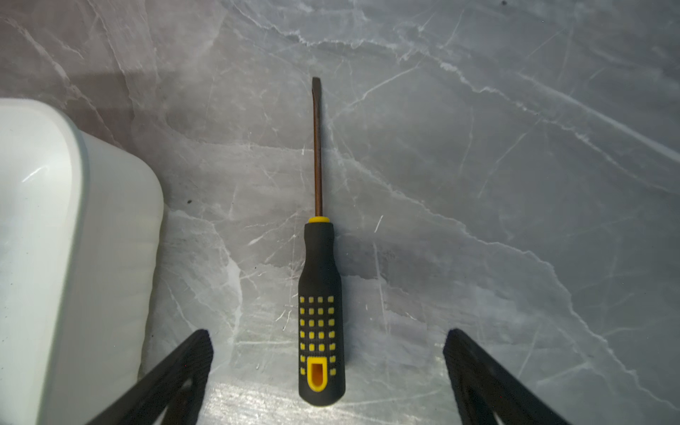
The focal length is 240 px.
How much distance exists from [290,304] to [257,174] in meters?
0.088

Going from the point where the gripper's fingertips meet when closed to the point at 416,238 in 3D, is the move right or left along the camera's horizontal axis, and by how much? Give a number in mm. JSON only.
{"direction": "right", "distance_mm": 54}

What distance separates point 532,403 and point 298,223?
133 millimetres

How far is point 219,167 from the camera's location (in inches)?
7.02

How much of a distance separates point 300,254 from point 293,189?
4.2 centimetres

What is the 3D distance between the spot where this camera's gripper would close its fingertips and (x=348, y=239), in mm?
71

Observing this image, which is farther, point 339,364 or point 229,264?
point 229,264

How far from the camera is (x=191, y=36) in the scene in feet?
0.651

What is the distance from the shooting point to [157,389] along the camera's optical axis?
0.067 meters

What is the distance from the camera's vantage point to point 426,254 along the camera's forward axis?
150 mm

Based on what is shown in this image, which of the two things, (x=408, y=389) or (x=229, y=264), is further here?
(x=229, y=264)

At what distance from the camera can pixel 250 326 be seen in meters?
0.160

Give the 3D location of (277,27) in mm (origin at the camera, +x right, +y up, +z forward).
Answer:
(-44, 131, 187)

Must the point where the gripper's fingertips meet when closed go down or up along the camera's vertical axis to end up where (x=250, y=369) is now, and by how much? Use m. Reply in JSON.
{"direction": "down", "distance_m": 0.050}

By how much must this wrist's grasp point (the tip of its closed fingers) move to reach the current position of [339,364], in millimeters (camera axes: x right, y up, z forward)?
(4, -29, 34)

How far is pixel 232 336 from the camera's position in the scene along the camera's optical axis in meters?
0.161

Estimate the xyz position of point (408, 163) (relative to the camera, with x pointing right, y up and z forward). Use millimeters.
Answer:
(50, 27, 158)

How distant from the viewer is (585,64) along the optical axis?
150 millimetres

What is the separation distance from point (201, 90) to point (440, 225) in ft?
0.662

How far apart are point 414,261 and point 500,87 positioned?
0.121m

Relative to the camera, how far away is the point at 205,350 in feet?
0.297

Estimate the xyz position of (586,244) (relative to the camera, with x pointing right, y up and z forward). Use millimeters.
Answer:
(146, -21, 138)

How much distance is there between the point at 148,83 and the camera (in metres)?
0.199

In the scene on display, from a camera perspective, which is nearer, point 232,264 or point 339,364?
point 339,364

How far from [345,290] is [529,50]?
19.0 centimetres
